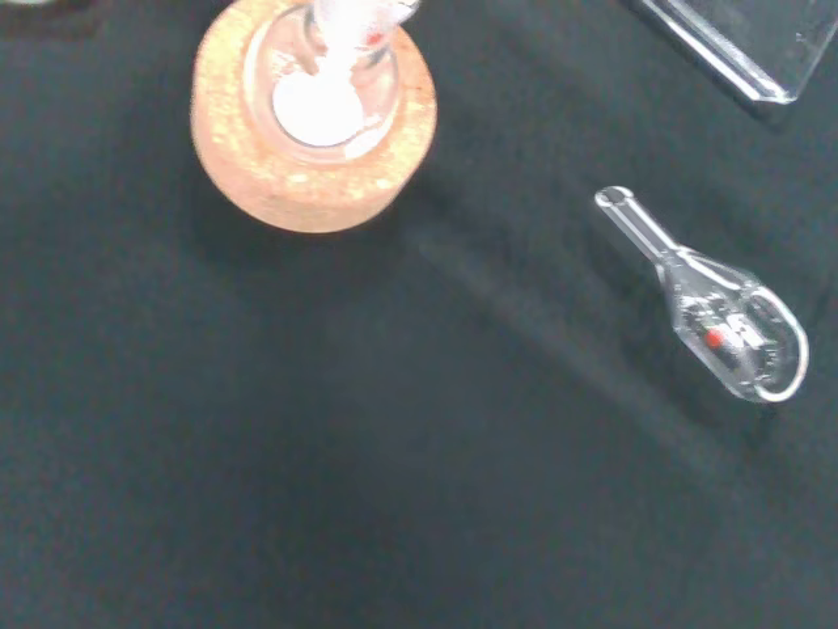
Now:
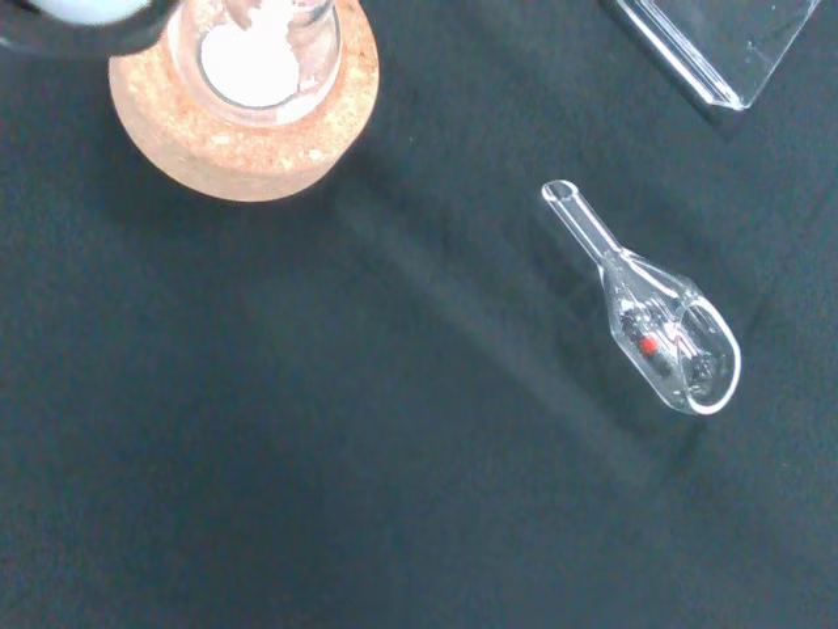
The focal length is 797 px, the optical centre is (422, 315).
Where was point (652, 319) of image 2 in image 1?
[715, 312]
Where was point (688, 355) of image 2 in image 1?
[753, 346]
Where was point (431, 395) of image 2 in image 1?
[505, 400]
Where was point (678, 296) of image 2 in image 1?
[739, 288]
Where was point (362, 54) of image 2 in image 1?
[418, 88]
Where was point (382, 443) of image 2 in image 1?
[463, 448]
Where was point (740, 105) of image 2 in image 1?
[786, 98]
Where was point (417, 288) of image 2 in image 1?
[483, 301]
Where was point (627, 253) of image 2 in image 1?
[685, 250]
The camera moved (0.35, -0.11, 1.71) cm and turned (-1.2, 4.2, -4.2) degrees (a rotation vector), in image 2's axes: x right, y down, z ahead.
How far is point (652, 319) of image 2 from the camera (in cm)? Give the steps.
In image 1: (715, 312)
Lens distortion: small
Corrected for the turn = (715, 312) rotated by (1.2, -4.2, 4.2) degrees = (650, 314)
Shift in y = 314 - 319 = -5 px, too small to triangulate
Estimated depth ≈ 30.2 cm
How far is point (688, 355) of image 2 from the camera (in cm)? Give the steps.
In image 1: (753, 346)
Lens distortion: small
Corrected for the turn = (753, 346) rotated by (1.2, -4.2, 4.2) degrees = (684, 350)
Shift in y = 350 - 355 = -5 px, too small to triangulate
Estimated depth ≈ 30.4 cm
